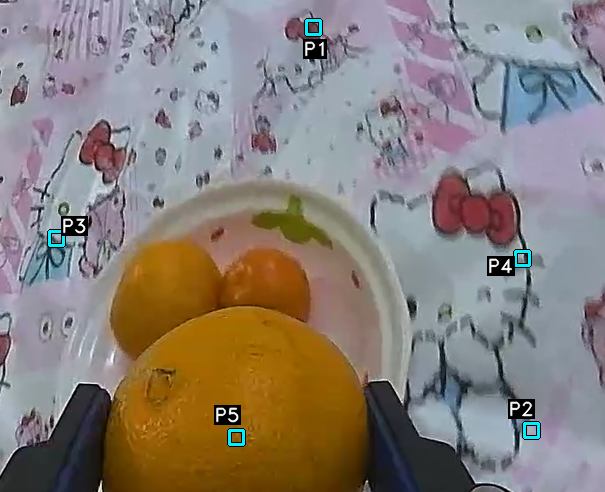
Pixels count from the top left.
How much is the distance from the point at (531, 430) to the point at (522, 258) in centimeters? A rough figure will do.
7 centimeters
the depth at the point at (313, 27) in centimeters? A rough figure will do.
33 centimeters
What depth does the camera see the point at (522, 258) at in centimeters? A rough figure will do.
21 centimeters
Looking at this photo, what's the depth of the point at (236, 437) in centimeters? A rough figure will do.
9 centimeters
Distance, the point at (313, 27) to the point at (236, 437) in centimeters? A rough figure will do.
29 centimeters
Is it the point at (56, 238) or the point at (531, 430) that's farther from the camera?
the point at (56, 238)
